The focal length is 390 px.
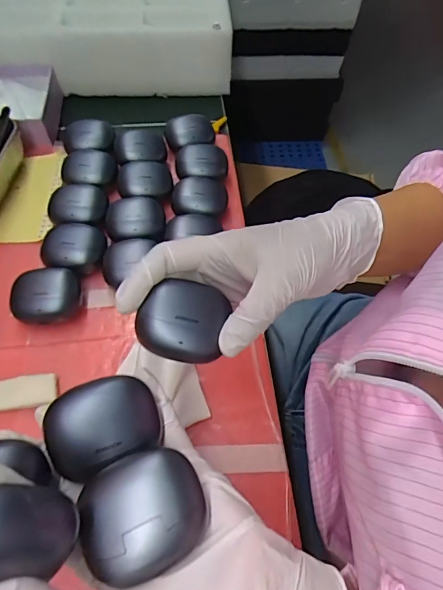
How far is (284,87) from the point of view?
1.40 metres

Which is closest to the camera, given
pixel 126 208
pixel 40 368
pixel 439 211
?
pixel 439 211

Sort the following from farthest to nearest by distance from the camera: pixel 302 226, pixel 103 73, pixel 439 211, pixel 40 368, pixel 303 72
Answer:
1. pixel 303 72
2. pixel 103 73
3. pixel 40 368
4. pixel 439 211
5. pixel 302 226

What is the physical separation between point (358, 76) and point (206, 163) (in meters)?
1.40

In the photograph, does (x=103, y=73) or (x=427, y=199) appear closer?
(x=427, y=199)

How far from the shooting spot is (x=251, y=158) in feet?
4.96

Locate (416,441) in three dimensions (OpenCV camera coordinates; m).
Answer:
(0.080, 0.060, 0.157)

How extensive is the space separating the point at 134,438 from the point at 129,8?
0.55m

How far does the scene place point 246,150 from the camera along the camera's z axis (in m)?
1.52

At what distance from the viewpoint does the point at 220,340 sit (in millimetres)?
223

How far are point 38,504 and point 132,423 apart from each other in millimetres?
61

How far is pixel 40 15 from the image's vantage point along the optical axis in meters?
0.46

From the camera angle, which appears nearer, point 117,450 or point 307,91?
point 117,450

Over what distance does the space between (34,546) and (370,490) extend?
0.443 ft

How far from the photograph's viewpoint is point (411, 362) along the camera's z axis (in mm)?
178

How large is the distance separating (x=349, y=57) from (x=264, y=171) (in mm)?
917

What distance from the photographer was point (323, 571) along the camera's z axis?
18.1 cm

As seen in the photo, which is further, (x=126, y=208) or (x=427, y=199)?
(x=126, y=208)

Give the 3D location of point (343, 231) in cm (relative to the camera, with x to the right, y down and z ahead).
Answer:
(7.8, -4.0, 24.8)

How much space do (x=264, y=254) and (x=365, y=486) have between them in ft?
0.43

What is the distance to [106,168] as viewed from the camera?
421mm

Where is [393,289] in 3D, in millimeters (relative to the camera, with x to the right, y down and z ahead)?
(139, -4, 313)

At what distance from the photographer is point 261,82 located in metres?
1.36
